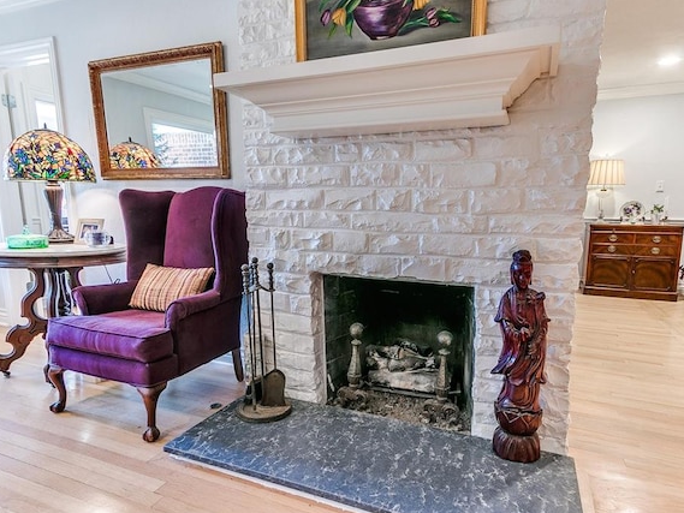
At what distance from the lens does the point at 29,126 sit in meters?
3.40

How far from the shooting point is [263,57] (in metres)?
1.88

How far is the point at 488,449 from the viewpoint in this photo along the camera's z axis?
1625 millimetres

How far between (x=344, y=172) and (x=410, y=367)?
1.01 metres

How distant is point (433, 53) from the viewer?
132cm

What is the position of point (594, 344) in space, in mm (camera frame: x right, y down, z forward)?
(1828, 637, 3055)

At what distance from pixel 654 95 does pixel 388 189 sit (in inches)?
175

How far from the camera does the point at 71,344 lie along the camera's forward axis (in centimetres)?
191

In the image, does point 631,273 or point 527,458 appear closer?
point 527,458

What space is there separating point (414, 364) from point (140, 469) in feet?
4.21

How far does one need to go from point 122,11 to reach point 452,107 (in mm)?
2317

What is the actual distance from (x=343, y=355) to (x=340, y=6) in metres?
1.57

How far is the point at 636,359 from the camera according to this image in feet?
9.04

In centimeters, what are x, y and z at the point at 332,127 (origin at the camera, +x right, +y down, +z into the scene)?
(-4, -50, 166)

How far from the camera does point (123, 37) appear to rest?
8.69ft

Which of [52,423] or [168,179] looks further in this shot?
[168,179]

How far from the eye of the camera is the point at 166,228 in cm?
251

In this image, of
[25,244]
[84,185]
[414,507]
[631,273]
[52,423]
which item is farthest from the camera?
[631,273]

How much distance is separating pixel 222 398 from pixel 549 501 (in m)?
1.58

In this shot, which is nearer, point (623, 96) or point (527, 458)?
point (527, 458)

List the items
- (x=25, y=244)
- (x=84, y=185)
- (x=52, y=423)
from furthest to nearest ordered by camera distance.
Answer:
(x=84, y=185) → (x=25, y=244) → (x=52, y=423)

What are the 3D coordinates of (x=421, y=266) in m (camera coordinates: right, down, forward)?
(0.32, 0.04, 1.71)

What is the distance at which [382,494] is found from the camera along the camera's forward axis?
4.58 ft
